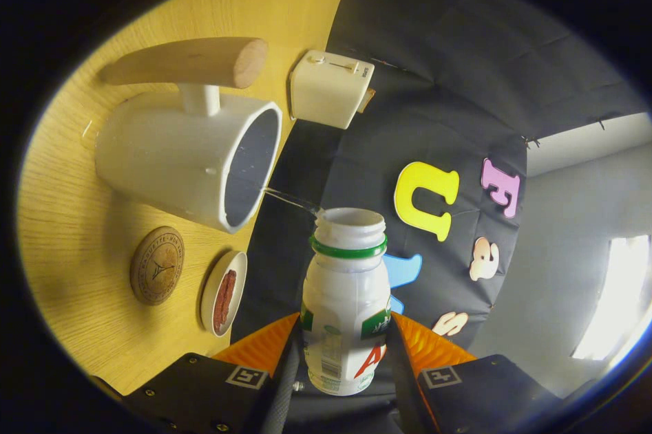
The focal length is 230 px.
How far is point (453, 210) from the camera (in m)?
0.964
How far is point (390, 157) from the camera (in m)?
0.883
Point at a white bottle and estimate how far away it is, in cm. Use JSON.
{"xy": [347, 301], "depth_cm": 10.4}
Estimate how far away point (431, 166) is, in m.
0.940
